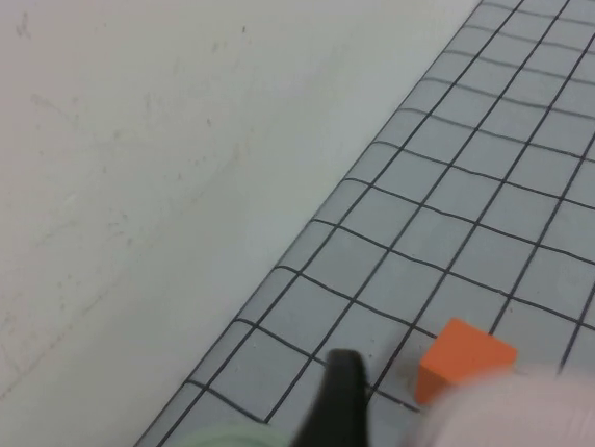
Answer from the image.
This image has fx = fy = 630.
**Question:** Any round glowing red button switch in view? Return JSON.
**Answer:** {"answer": false}

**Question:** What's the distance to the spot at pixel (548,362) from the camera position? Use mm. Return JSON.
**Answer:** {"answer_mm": 389}

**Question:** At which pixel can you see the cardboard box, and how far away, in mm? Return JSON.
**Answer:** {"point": null, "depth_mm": null}

